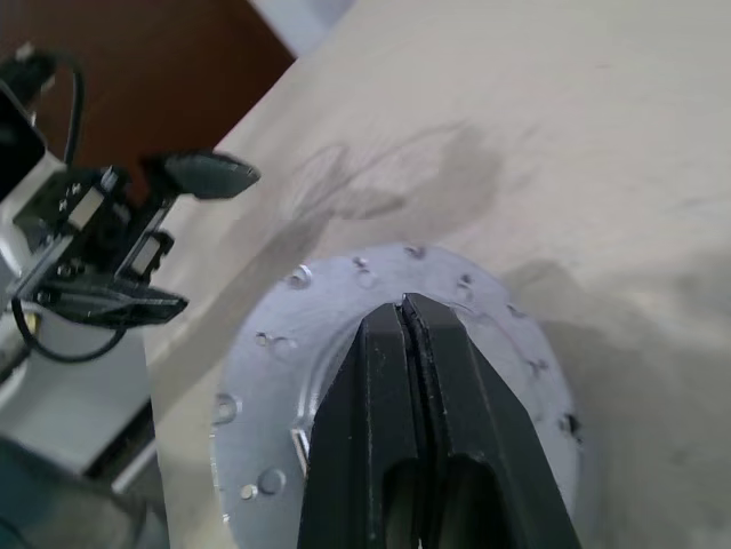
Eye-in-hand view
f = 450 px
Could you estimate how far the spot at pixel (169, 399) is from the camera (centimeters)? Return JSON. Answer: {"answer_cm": 29.7}
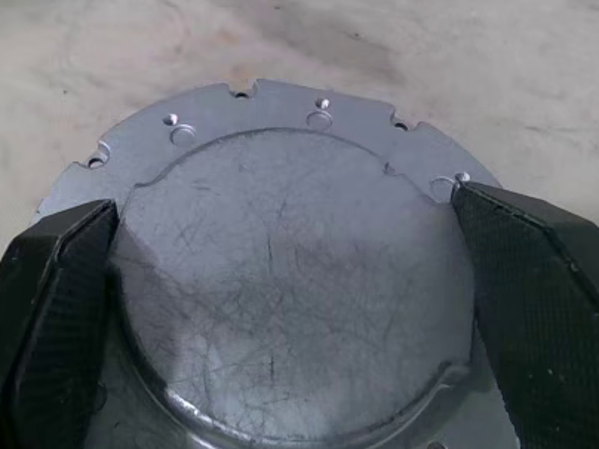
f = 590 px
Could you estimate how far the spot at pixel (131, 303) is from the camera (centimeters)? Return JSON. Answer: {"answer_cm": 9.1}
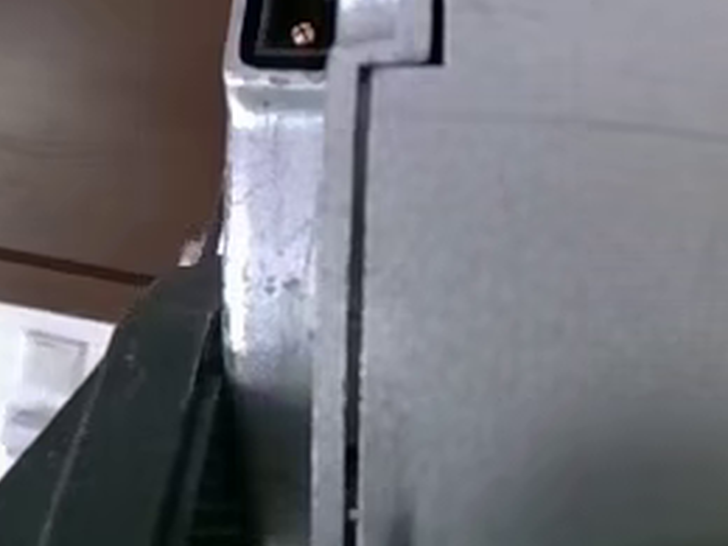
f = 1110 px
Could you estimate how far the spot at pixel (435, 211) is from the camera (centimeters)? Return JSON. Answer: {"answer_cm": 6.3}
